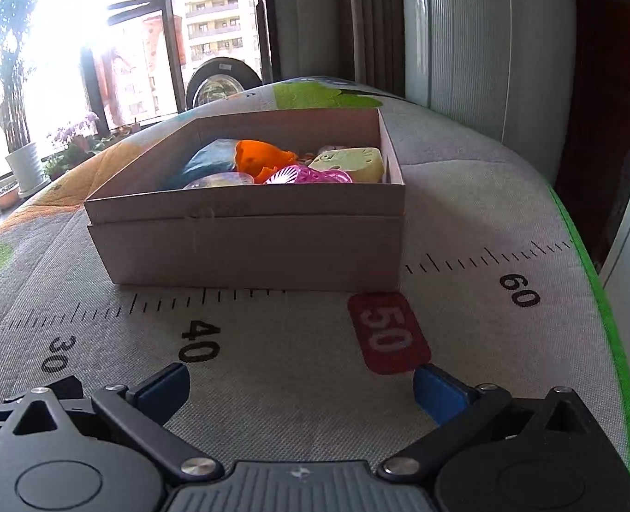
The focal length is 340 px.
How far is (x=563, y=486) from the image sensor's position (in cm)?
3.8

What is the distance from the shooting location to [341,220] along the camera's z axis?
0.17m

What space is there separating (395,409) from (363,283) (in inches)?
3.00

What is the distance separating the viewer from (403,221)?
16.6 cm

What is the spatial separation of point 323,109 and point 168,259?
20.8cm

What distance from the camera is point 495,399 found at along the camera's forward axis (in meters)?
0.08

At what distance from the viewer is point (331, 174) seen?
21.8 centimetres

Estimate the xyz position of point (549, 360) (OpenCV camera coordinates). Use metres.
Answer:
(0.126, 0.053, 0.146)

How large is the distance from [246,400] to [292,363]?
0.03 meters

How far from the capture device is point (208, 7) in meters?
1.84

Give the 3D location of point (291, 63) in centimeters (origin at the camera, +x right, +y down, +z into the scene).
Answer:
(-5.1, -46.0, 72.3)

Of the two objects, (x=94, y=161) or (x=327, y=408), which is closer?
(x=327, y=408)

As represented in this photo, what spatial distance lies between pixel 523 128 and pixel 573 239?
0.33 m

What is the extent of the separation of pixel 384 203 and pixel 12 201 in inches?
118.31

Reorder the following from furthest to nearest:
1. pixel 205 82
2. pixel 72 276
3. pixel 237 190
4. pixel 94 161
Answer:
1. pixel 205 82
2. pixel 94 161
3. pixel 72 276
4. pixel 237 190

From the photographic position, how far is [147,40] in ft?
6.35

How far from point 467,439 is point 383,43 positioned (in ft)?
2.45

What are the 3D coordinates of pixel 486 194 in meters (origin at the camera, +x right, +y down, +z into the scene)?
(0.161, -0.060, 0.291)

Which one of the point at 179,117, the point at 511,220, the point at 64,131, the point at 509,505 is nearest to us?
the point at 509,505

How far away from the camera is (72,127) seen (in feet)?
5.95

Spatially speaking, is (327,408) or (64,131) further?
(64,131)

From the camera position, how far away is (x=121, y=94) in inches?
84.30

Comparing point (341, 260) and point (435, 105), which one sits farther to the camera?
point (435, 105)
